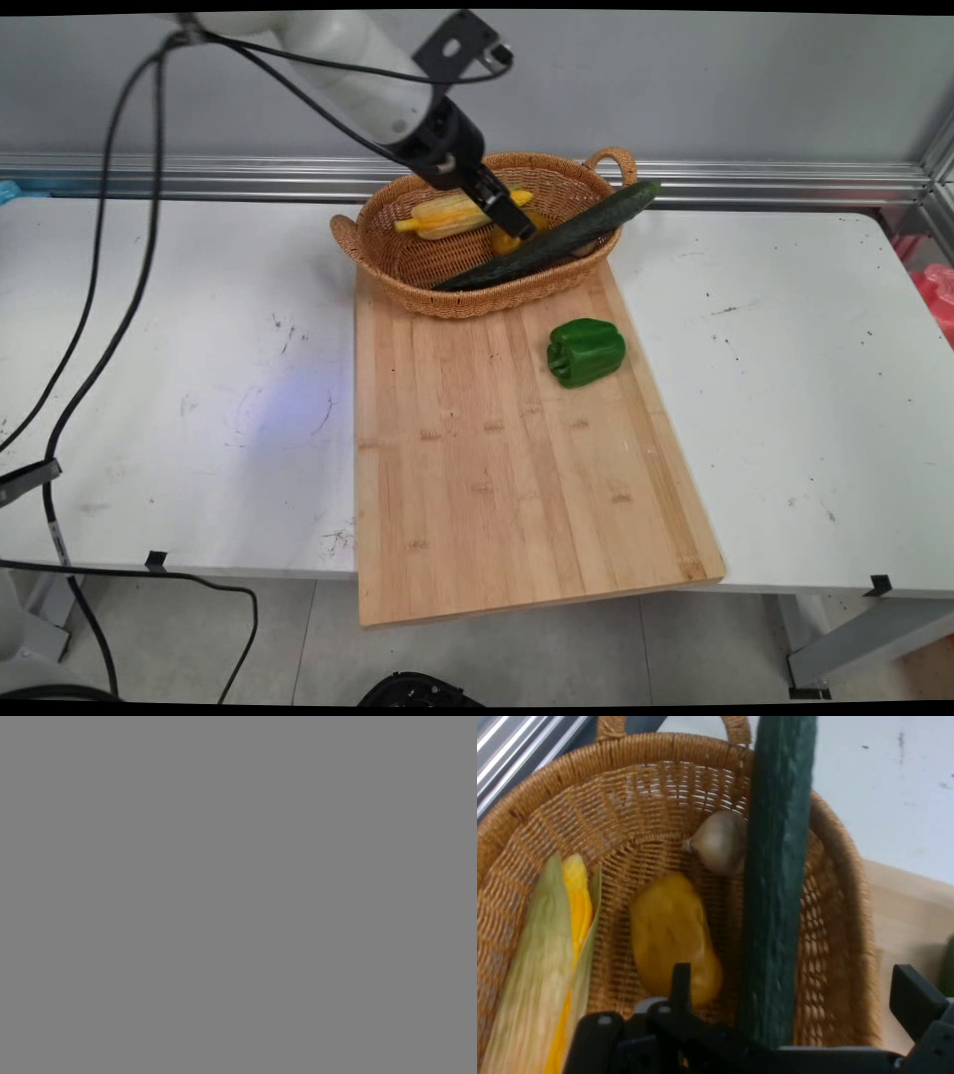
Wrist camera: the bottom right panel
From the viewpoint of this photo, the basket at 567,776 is 32.6cm away.
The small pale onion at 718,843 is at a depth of 32.6cm.
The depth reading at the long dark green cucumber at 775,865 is 27.0cm.
